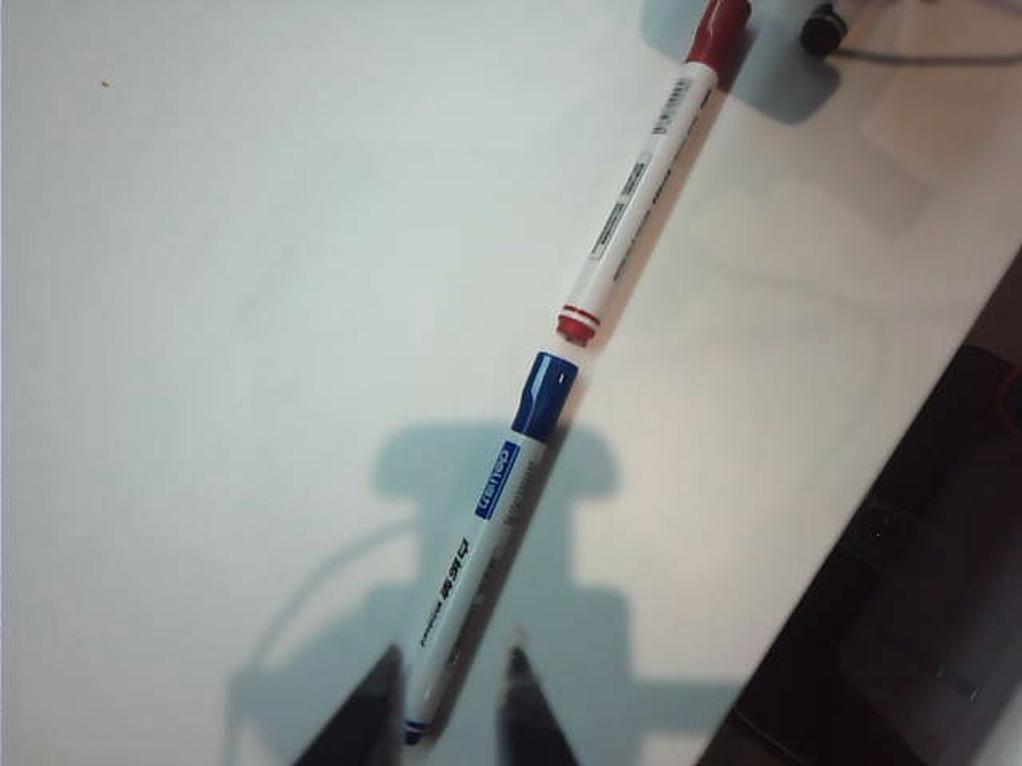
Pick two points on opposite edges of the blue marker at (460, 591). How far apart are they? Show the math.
Actual size ≈ 13.2 cm
Edge pixels: (406, 717), (562, 359)
Apparent size = sqrt((562 - 406)^2 + (717 - 359)^2) = 391 px
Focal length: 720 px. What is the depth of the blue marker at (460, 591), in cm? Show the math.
Distance from the camera = focal length * actual size / apparent size = 720 * 13.2 / 391 = 24.3 cm
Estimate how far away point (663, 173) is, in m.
0.263
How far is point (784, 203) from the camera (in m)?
0.267
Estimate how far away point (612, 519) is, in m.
0.257
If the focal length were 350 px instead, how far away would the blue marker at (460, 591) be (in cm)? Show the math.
Distance from the camera = focal length * actual size / apparent size = 350 * 13.2 / 391 = 11.8 cm
